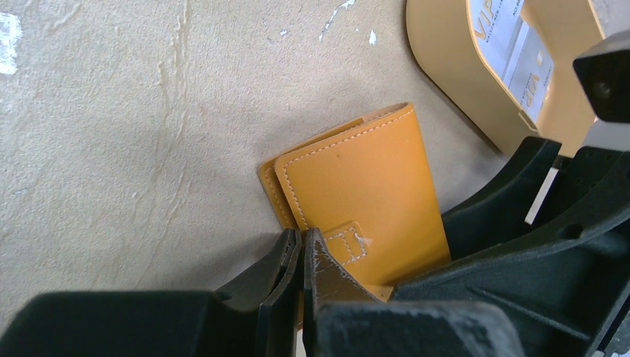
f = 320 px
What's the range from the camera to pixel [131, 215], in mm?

120 millimeters

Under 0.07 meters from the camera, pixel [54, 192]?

No

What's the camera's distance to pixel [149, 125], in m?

0.119 meters

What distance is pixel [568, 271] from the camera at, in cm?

13.4 centimeters

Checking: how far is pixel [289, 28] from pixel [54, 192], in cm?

11.0 centimeters

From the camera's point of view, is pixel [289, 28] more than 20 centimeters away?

No

